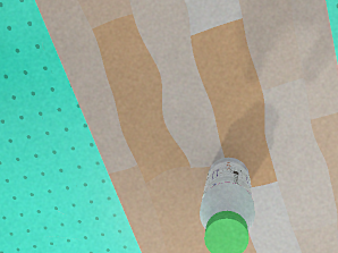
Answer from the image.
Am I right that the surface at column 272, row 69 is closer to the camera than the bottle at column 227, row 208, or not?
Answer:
Nope
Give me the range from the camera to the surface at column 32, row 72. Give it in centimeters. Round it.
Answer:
~37 cm
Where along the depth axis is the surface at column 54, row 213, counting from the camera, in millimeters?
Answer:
~394 mm
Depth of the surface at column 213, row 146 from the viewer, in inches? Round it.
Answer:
~14 in
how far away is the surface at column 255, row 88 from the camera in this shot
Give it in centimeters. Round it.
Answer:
~33 cm
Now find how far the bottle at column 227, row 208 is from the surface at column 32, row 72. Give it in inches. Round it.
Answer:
~9 in
